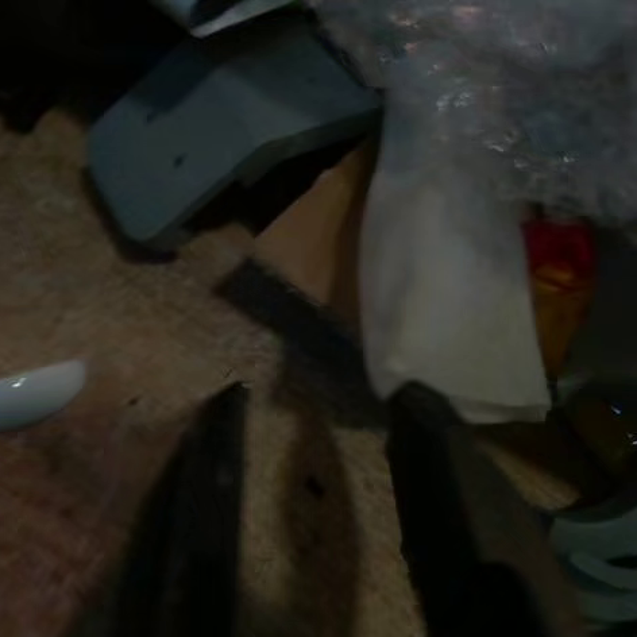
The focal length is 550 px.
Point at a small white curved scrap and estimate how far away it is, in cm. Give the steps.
Position in the image: (4, 397)
Opposite edges: (4, 377), (15, 429)
Size in pixels = sqrt((15 - 4)^2 + (429 - 377)^2) = 53 px
True size ≈ 1.3 cm
Depth = focal length * true size / size in pixels = 550 * 1.3 / 53 = 13.5 cm
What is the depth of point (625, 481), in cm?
12.6
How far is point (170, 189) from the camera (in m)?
0.14
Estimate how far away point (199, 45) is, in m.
0.14
